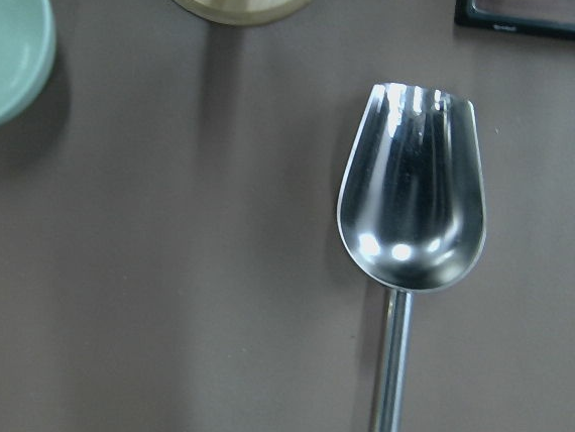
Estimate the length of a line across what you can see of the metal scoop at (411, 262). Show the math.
Physical size: about 7.6 cm
Endpoints: (355, 262), (475, 262)
Size in the image = 475 - 355 = 120 px
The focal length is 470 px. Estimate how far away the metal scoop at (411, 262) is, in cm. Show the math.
Depth = focal length * physical size / size in the image = 470 * 7.6 / 120 = 29.8 cm
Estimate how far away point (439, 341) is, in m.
0.34
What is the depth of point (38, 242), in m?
0.33
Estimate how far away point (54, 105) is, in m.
0.33
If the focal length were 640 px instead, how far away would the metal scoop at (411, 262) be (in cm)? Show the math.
Depth = focal length * physical size / size in the image = 640 * 7.6 / 120 = 40.5 cm
